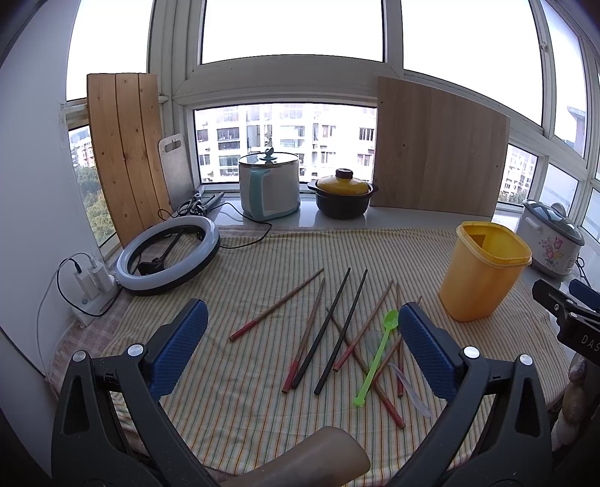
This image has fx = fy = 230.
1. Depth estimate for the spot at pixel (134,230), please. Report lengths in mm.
Close to 466 millimeters.
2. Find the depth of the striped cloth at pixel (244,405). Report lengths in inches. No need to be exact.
8 inches from the camera.
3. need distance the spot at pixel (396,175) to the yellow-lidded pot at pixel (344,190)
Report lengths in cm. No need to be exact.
About 21 centimeters, straight-line.
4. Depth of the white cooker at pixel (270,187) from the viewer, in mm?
Depth: 553 millimeters.
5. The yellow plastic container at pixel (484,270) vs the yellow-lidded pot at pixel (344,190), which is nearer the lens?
Looks like the yellow plastic container.
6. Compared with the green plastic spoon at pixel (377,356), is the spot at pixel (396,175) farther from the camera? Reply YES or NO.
YES.
